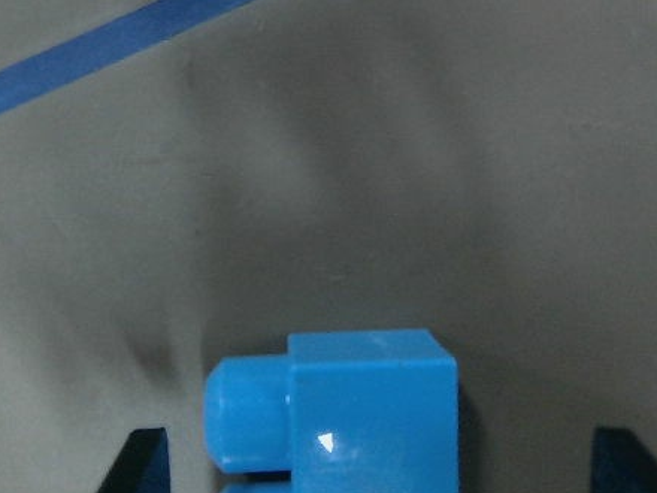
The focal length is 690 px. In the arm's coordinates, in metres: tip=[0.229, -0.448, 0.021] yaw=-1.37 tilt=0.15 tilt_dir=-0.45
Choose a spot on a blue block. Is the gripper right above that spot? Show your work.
Blue block: pixel (351, 413)
Spot straight below the gripper: (384, 440)
Gap right in the image ≈ -0.009 m
Gap up in the image ≈ 0.008 m
Image right, in the arm's axes = (cos(yaw), sin(yaw)) = (cos(-1.37), sin(-1.37)) = (0.199, -0.980)
Image up, in the arm's axes = (-sin(yaw), cos(yaw)) = (0.980, 0.199)
Move = gap right × image right + gap up × image up = -0.009 × (0.199, -0.980) + 0.008 × (0.980, 0.199) = (0.006, 0.010) m
New position = tip + move = (0.229, -0.448) + (0.006, 0.010) = (0.235, -0.438) m
Distance to move = √(0.006² + 0.010²) = 0.012 m
Lined up (within 0.02 m)? 0.012 < 0.02, so yes
